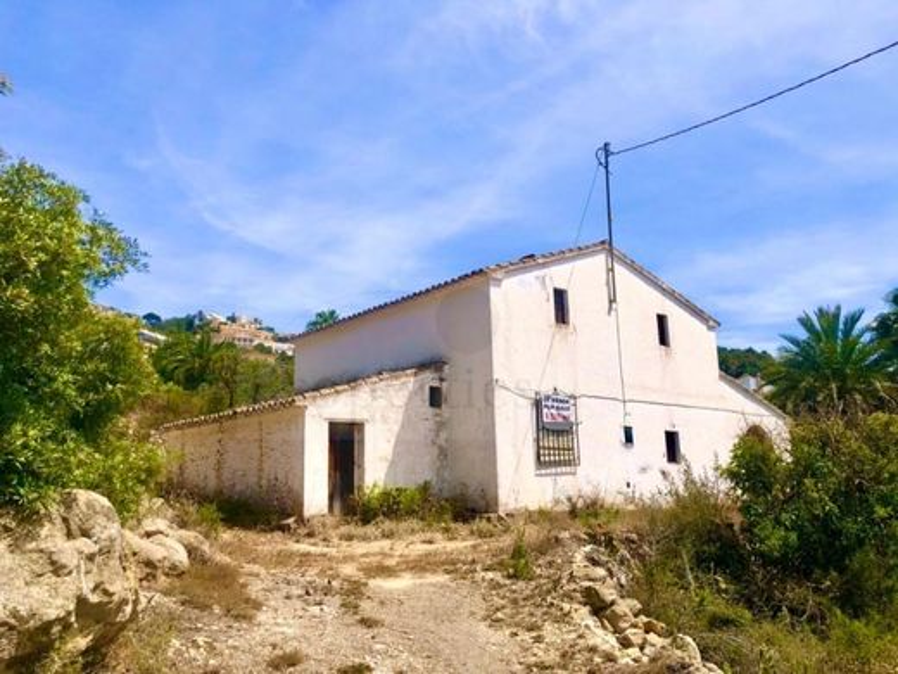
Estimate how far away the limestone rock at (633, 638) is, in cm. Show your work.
Edge pixels: (617, 637), (645, 637)
Real span: about 32.8 cm
Span in pixels = 645 - 617 = 28 px
Focal length: about 750 px
Depth = focal length * real span / span in pixels = 750 * 32.8 / 28 = 878.6 cm
